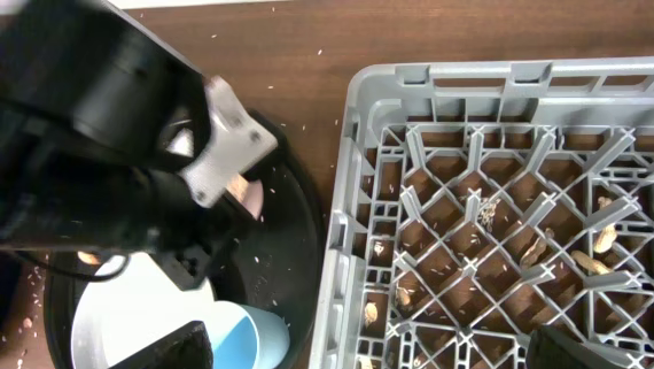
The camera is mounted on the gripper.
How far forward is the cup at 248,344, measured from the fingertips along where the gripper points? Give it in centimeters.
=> 18.1 centimeters
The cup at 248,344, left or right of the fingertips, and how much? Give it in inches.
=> Left 4.2 inches
